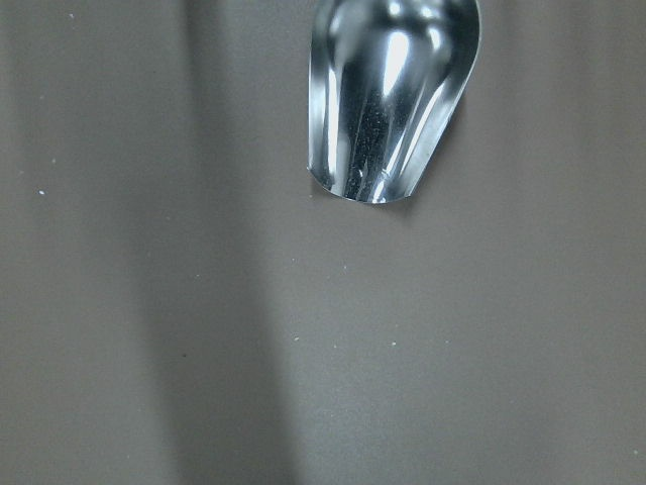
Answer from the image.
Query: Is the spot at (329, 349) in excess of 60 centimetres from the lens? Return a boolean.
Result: false
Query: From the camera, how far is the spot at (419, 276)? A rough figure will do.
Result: 32 centimetres
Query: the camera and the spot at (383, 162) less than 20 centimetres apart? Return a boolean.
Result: false
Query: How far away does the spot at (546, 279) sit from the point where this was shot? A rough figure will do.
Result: 32 centimetres
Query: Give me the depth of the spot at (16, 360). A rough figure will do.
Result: 33 centimetres
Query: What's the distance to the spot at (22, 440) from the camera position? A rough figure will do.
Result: 34 centimetres
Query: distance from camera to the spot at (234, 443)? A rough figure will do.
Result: 34 centimetres
